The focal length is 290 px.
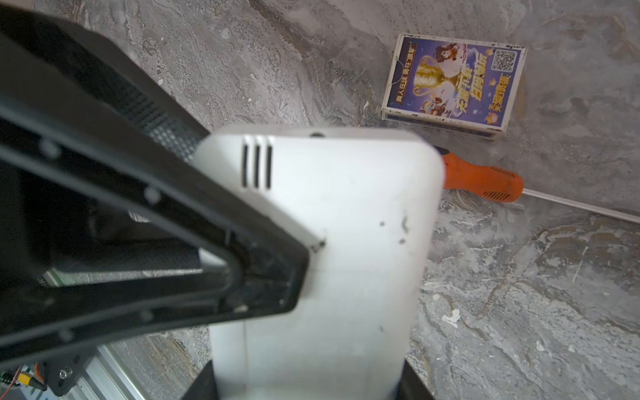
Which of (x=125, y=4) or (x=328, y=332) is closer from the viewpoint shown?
(x=328, y=332)

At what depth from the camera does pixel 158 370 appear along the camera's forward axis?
283 mm

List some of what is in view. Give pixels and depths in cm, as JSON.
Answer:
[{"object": "orange-handled screwdriver", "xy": [483, 183], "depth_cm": 21.7}, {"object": "held remote", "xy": [322, 248], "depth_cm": 6.3}, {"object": "purple card box", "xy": [453, 84], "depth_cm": 22.7}]

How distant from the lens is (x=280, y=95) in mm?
273

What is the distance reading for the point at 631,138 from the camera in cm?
22.0

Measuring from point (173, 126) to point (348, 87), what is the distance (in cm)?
21.4

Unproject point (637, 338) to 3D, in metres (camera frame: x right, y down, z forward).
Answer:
(0.218, 0.090, 0.212)

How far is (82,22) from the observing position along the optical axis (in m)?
0.327

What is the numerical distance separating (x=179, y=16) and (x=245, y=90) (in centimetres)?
11.3

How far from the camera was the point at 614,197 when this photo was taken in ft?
0.721

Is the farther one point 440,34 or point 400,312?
point 440,34

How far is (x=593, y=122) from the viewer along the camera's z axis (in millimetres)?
225

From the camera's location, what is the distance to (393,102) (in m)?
0.234

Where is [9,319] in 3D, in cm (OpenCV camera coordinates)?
(-6.1, 2.2, 5.2)

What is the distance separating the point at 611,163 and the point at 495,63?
0.344 feet

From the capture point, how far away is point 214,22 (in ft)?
0.958

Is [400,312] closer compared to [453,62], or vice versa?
[400,312]
